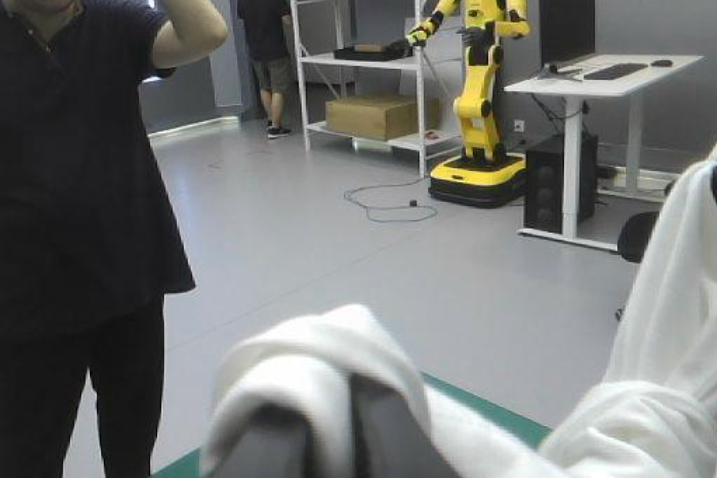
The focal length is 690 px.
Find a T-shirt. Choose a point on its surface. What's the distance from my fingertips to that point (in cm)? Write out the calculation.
Where the fingertips would meet: pixel (340, 412), depth ≈ 12.0 cm
T-shirt: pixel (79, 244), depth ≈ 117.8 cm
Ahead = object depth - fingertip depth = 117.8 - 12.0 = 105.8 cm
Right of the fingertips ≈ -42.7 cm
Down from the fingertips ≈ -0.7 cm
Distance = √(ahead² + right² + down²) = √(105.8² + (-42.7)² + (-0.7)²) = 114.1 cm
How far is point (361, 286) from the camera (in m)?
3.052
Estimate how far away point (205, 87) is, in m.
5.486
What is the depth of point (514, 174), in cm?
383.8
